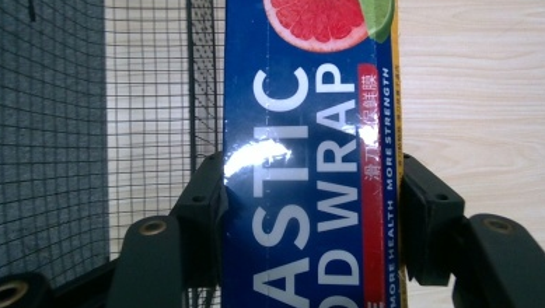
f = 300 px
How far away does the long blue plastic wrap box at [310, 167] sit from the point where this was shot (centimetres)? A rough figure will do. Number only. 8
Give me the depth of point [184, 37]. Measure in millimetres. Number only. 341
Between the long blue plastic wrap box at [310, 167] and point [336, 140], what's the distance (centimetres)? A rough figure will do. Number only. 1
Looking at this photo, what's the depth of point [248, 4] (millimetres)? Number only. 85
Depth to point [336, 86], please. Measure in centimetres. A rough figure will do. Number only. 8
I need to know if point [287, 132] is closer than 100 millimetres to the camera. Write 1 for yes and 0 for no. 1
